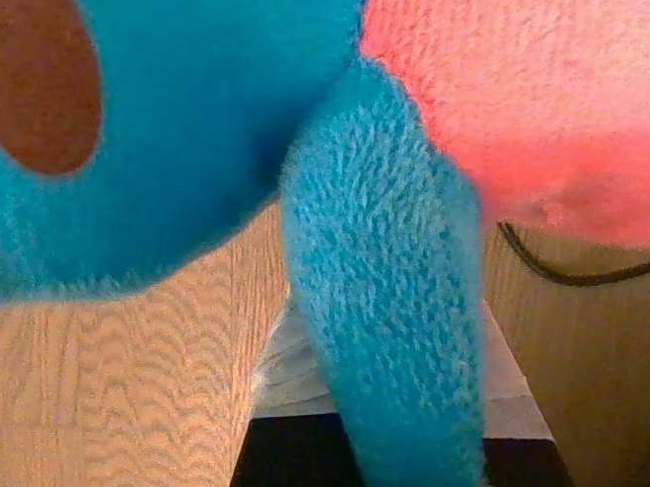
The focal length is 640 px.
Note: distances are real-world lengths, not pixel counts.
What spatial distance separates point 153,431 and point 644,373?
0.43m

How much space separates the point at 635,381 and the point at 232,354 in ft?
1.16

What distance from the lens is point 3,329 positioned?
21.21 inches

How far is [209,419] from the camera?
0.57 m

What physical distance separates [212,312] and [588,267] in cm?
31.8

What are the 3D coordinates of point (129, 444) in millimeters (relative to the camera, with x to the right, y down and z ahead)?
(-174, 179, 570)

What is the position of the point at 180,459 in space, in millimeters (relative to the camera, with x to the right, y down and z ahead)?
(-130, 194, 576)

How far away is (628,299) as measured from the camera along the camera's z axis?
548 mm

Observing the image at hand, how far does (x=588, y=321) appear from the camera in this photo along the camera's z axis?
55.2cm

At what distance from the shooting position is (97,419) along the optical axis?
563mm

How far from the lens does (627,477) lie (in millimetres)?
589

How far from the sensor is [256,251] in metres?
0.53

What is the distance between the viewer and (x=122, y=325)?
54.1 centimetres

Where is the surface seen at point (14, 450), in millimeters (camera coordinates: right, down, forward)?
(-279, 186, 570)

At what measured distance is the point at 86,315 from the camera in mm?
536
